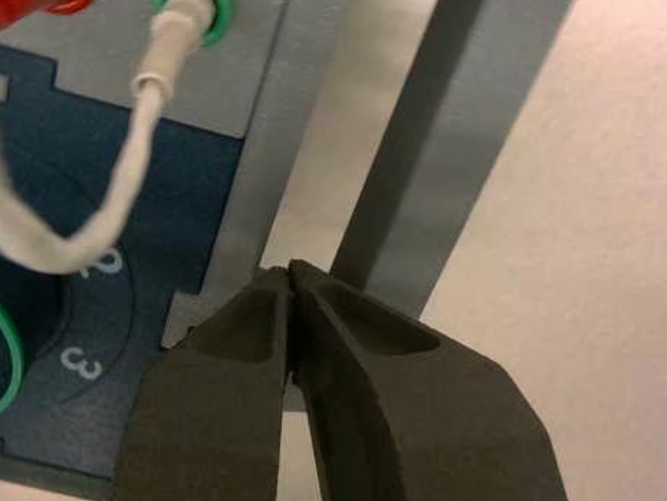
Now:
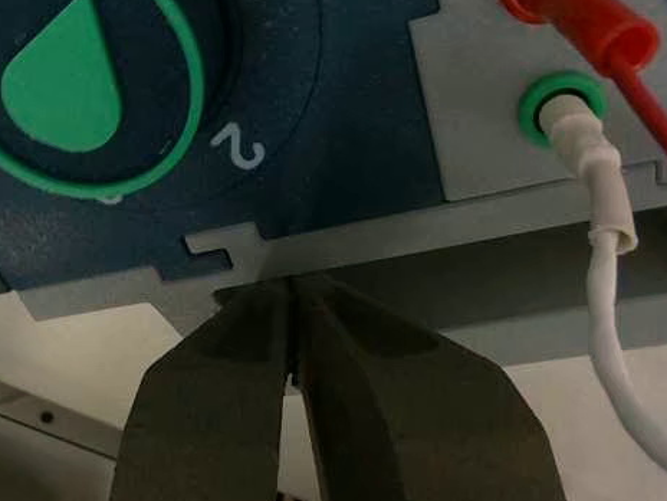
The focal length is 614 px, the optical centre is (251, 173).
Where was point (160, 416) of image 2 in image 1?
on the gripper
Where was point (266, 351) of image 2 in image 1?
on the gripper
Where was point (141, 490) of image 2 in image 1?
on the gripper
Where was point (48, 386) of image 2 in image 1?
out of view
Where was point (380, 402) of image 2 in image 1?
on the gripper
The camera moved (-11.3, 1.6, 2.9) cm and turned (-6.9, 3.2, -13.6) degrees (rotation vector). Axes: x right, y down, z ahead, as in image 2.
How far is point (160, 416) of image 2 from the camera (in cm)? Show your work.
Same point in image 1: it moves with the camera, so can't triangulate
Estimated depth: about 7.2 cm
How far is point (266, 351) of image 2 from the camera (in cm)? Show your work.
Same point in image 1: it moves with the camera, so can't triangulate
Estimated depth: about 8.9 cm
